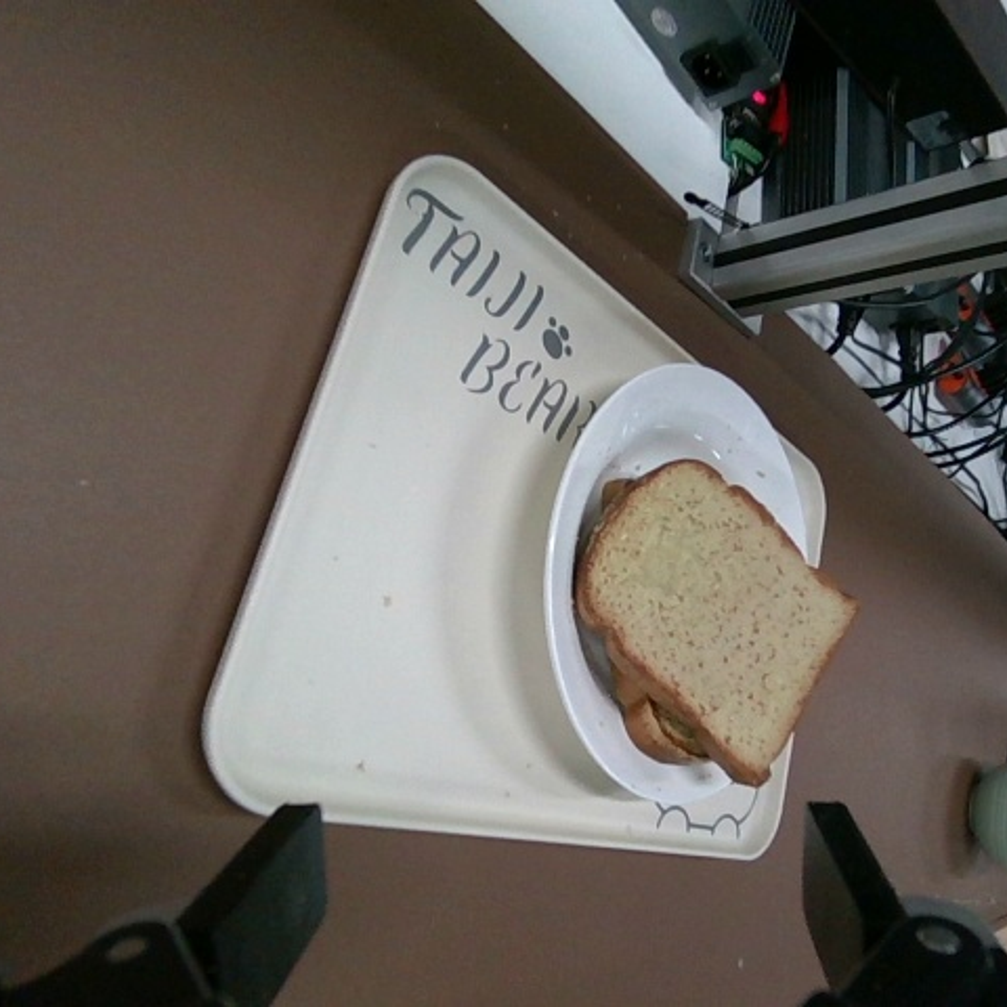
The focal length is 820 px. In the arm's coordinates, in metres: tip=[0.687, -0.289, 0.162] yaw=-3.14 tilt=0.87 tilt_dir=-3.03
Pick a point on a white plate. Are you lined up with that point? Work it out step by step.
White plate: pixel (678, 410)
Where the gripper would land if lowered straight down: (216, 705)
Offset right in the picture ~ 0.241 m
Offset up in the picture ~ 0.116 m
Picture right, in the arm's axes = (cos(yaw), sin(yaw)) = (cos(-3.14), sin(-3.14)) = (-1.000, -0.002)
Picture up, in the arm's axes = (-sin(yaw), cos(yaw)) = (0.002, -1.000)
Move = offset right * picture right + offset up * picture up = 0.241 * (-1.000, -0.002) + 0.116 * (0.002, -1.000) = (-0.241, -0.116) m
Target = tip + move = (0.687, -0.289) + (-0.241, -0.116) = (0.446, -0.405) m
Distance to move = sqrt((-0.241)**2 + (-0.116)**2) = 0.267 m
Lined up (within 0.02 m)? 0.267 >= 0.02, so no
